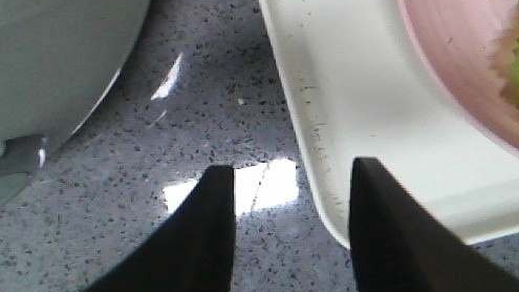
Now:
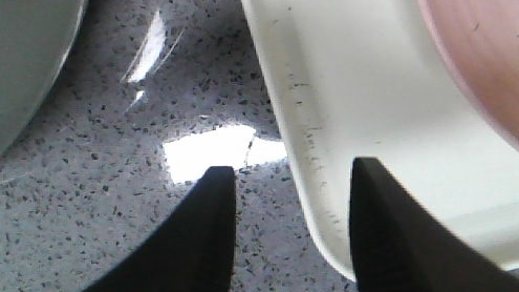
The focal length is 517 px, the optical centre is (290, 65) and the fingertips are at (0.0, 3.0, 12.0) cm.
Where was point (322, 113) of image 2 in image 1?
[327, 111]
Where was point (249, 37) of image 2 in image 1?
[268, 48]
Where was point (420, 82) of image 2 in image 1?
[408, 85]
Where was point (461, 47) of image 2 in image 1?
[439, 56]
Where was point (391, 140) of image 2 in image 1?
[385, 133]
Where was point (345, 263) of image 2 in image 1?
[346, 237]
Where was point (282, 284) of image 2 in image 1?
[292, 260]
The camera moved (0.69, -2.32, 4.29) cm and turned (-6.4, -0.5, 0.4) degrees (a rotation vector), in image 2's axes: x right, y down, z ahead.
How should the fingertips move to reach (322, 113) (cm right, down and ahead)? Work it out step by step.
Same point in image 1: (327, 111)
Lens distortion: small
With the camera's turn undone = (327, 111) rotated by (6.4, 0.5, -0.4) degrees = (332, 53)
Shift in y = 53 - 113 = -60 px
Pixels from centre = 53 - 65 = -12 px
Depth = (focal length · move down - pixels from centre · move ahead) / shift = (517 · (-2.32) - (-12) · 4.29) / (-60) = (-1199.44 - (-51.48)) / (-60) = -1147.96 / (-60) = 19.1 cm
Right of the camera = (x - centre x) · depth / focal length = (322 - 290) · 19.1 / 517 = 1.2 cm
Down from the camera = (y - centre y) · depth / focal length = (113 - 65) · 19.1 / 517 = 1.8 cm
Offset = (right, down, depth) - fingertips = (1.2, 1.8, 19.1) - (0.0, 3.0, 12.0) = (1.2, -1.2, 7.1) cm
Would closing now pinch that exact spot? no
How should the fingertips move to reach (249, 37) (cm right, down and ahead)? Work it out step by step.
Same point in image 1: (268, 48)
Lens distortion: small
With the camera's turn undone = (268, 48) rotated by (6.4, 0.5, -0.4) degrees = (272, -10)
Shift in y = -10 - 37 = -47 px
Pixels from centre = -10 - 65 = -75 px
Depth = (focal length · move down - pixels from centre · move ahead) / shift = (517 · (-2.32) - (-75) · 4.29) / (-47) = (-1199.44 - (-321.75)) / (-47) = -877.69 / (-47) = 18.7 cm
Right of the camera = (x - centre x) · depth / focal length = (249 - 290) · 18.7 / 517 = -1.5 cm
Down from the camera = (y - centre y) · depth / focal length = (37 - 65) · 18.7 / 517 = -1.0 cm
Offset = (right, down, depth) - fingertips = (-1.5, -1.0, 18.7) - (0.0, 3.0, 12.0) = (-1.5, -4.0, 6.7) cm
Would closing now pinch that exact spot? no
